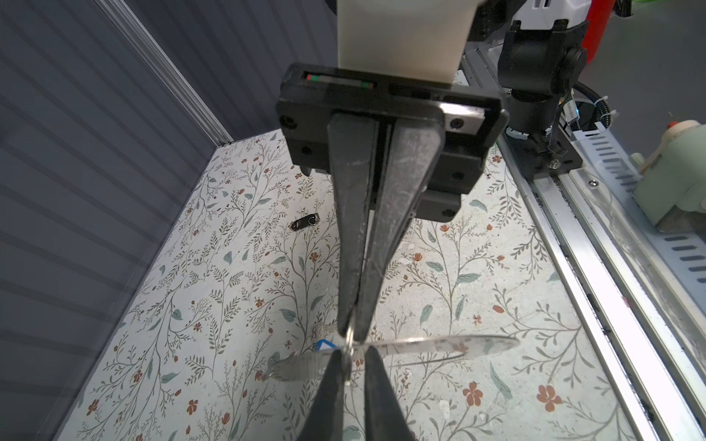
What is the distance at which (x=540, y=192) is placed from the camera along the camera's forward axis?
34.0 centimetres

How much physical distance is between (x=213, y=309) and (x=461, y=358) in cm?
37.8

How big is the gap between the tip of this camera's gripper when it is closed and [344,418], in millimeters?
228

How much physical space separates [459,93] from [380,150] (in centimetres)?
4.0

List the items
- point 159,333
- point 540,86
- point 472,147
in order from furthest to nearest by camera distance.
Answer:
point 159,333
point 540,86
point 472,147

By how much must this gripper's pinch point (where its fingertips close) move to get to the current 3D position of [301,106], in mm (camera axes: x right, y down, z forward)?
(-21, -96, 10)

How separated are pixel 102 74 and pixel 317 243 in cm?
58.9

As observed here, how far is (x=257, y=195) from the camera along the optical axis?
55.1 cm

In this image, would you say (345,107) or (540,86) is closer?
(345,107)

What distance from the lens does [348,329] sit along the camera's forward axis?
0.089 meters

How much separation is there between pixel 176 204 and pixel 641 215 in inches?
34.40

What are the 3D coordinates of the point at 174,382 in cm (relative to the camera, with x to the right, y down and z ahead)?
(-25.8, 21.9, 35.8)

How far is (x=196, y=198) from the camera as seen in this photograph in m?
0.630

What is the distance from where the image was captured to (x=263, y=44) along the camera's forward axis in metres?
0.606

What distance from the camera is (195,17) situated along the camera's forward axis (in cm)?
57.4

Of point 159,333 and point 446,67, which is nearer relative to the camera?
point 446,67

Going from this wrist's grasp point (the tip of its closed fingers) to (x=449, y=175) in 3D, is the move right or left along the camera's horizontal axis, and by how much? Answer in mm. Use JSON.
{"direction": "right", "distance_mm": 52}

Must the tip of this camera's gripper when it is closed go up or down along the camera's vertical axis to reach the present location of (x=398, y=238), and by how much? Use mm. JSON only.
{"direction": "up", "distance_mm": 44}

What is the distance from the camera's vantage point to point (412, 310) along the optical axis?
307 mm

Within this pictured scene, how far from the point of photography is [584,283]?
26.9cm

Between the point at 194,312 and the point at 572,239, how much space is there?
0.558 meters

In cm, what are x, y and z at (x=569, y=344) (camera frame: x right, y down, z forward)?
(21.1, 11.3, 24.2)

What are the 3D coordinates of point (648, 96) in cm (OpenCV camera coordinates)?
(43.9, -17.3, 36.8)

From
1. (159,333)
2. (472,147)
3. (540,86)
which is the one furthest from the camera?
(159,333)

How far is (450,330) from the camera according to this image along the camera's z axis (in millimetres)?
282

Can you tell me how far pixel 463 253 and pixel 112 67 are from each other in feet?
2.626
